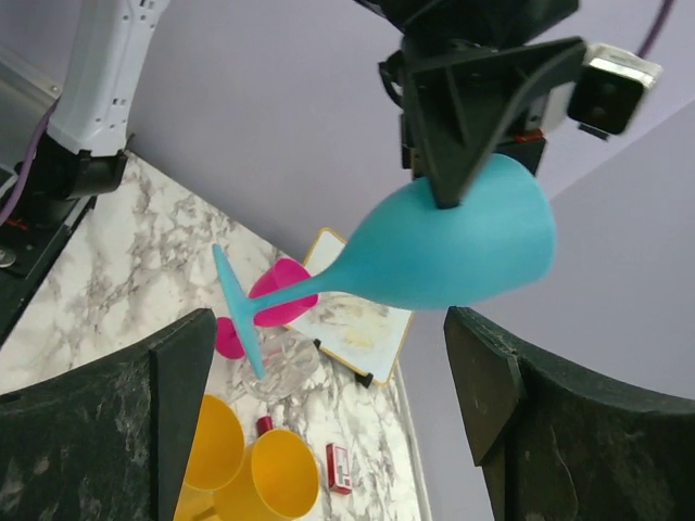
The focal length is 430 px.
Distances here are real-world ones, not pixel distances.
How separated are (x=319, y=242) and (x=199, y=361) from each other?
691mm

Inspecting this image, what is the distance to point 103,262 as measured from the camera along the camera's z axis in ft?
1.926

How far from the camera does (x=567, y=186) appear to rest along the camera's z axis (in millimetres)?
947

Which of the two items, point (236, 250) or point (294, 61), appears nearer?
point (294, 61)

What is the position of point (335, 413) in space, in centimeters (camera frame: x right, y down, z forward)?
(-2.6, 26.9, 76.4)

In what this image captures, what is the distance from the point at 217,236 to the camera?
804mm

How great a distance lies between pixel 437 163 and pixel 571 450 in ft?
0.559

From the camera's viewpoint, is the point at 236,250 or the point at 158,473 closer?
the point at 158,473

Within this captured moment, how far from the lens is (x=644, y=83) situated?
254mm

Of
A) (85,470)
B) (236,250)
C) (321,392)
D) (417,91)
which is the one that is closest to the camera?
(85,470)

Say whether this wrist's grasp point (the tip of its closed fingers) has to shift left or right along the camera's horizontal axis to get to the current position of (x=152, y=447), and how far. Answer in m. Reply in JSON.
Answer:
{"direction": "left", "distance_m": 0.039}

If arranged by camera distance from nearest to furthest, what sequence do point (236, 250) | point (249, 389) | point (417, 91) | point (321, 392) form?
point (417, 91) < point (249, 389) < point (321, 392) < point (236, 250)

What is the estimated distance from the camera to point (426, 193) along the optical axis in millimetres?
220

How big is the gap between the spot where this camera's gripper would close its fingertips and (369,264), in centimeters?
7.9

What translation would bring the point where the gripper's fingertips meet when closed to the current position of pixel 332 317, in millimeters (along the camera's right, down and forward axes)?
(-25, 87, 673)

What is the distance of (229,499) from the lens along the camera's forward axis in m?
0.390

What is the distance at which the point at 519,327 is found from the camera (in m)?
0.870

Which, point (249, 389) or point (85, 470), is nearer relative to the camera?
point (85, 470)

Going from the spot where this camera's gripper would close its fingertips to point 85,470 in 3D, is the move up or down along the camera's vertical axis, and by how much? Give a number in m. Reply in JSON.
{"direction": "down", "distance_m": 0.018}

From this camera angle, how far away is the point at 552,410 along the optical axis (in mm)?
75

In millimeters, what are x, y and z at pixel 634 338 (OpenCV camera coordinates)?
(475, 126, 705)

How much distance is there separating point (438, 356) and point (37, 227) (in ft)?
2.605

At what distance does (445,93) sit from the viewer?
232 millimetres

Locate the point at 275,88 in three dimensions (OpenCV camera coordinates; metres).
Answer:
(-0.131, -0.308, 0.753)

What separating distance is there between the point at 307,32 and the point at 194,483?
2.176 feet

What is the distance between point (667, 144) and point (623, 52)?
0.723 metres

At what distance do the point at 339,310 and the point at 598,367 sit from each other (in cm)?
46.7
